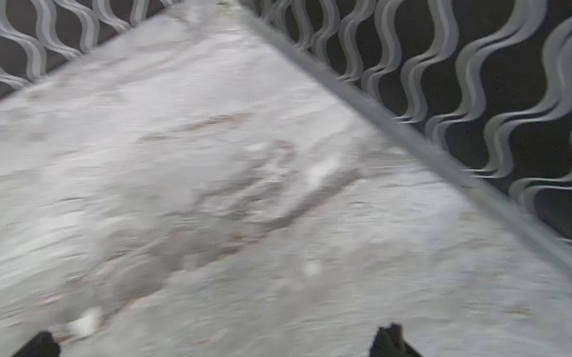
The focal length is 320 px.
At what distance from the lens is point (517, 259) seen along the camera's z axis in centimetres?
26.4

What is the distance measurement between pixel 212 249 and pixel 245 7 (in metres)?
0.345

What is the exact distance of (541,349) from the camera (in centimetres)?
23.6

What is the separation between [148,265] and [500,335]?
0.244 metres

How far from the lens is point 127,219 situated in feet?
0.877

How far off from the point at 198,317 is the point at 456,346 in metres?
0.168

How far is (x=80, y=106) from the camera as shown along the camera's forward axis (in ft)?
1.101

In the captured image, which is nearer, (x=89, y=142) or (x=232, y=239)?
(x=232, y=239)

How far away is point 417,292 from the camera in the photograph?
24.8cm

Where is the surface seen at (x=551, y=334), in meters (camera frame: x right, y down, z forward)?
(0.156, 0.089, 0.240)

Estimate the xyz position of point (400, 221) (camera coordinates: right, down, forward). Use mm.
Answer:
(84, 31, 274)

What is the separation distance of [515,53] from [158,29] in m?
0.376

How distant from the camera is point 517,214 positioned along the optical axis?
282 millimetres

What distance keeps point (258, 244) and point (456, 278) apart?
13.8 centimetres

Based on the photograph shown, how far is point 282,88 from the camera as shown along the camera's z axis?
347 mm

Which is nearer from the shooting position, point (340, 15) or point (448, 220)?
point (448, 220)

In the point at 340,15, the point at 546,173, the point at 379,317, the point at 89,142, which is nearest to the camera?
the point at 379,317

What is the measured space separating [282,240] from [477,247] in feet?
0.448

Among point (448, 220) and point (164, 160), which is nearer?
point (448, 220)

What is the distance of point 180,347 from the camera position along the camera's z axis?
0.221 meters

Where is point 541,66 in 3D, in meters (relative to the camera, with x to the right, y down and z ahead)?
(0.157, -0.068, 0.244)

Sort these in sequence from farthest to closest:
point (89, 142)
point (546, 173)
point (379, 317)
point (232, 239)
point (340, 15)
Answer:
point (340, 15) → point (89, 142) → point (546, 173) → point (232, 239) → point (379, 317)

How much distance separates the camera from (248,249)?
258 millimetres
